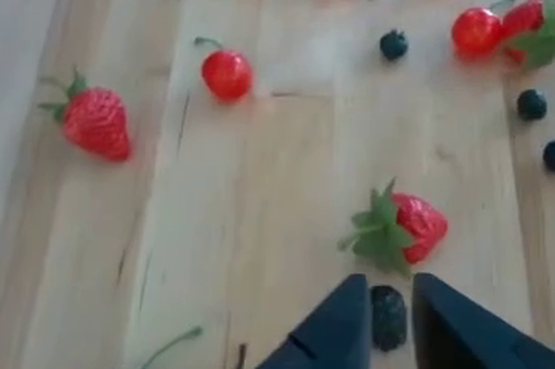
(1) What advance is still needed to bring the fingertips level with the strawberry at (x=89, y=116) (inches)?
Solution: The strawberry at (x=89, y=116): 5.4 inches.
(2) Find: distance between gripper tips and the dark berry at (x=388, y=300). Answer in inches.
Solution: 3.9 inches, roughly.
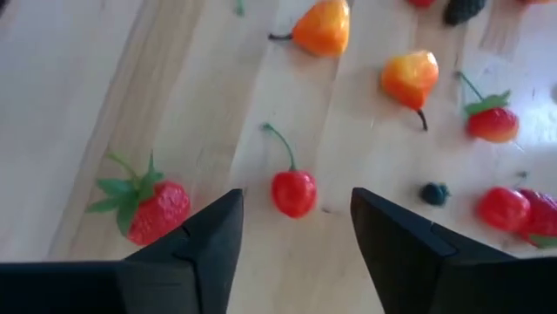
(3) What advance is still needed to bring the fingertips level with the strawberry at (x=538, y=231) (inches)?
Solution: The strawberry at (x=538, y=231): 1.7 inches.
